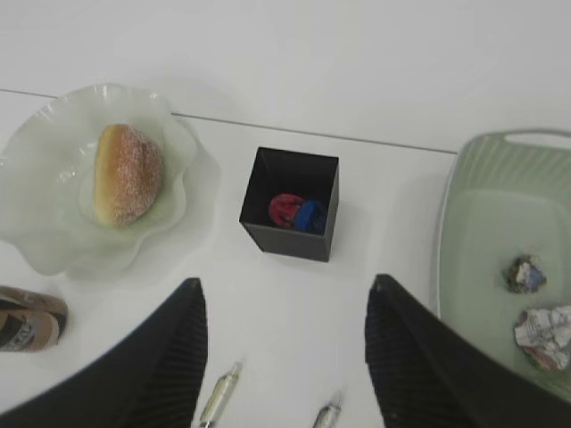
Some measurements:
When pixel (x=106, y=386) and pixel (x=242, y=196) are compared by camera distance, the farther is pixel (x=242, y=196).
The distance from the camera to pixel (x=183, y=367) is 9.6 cm.
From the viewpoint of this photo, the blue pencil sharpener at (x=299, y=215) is 42.3 cm away.
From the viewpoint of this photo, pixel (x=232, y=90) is 53.8 cm away.
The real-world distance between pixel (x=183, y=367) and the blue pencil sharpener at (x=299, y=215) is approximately 32.9 cm.
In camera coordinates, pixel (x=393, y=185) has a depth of 46.8 cm.
